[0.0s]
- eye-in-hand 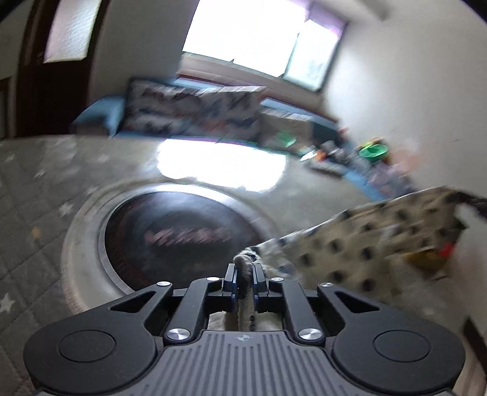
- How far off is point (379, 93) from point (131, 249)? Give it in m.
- Roughly 2.9 m.
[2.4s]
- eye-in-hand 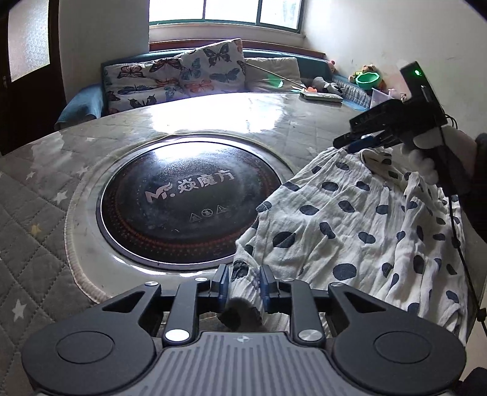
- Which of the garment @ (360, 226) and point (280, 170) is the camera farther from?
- Point (280, 170).
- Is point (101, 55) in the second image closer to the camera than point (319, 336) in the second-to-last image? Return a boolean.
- False
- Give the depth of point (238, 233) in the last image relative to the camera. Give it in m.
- Roughly 0.2 m.
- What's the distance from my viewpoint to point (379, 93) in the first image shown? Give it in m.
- Roughly 2.0 m.
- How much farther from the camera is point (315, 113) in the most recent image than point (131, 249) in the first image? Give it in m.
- 0.3 m.
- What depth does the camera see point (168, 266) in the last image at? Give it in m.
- Roughly 0.2 m.
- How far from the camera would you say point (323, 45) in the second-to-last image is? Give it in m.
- Roughly 2.4 m.
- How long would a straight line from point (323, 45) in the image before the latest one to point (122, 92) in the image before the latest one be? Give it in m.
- Roughly 2.7 m.
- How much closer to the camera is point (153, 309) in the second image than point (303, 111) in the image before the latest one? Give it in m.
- 2.2 m.
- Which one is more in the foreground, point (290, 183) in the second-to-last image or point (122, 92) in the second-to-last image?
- Point (290, 183) in the second-to-last image.
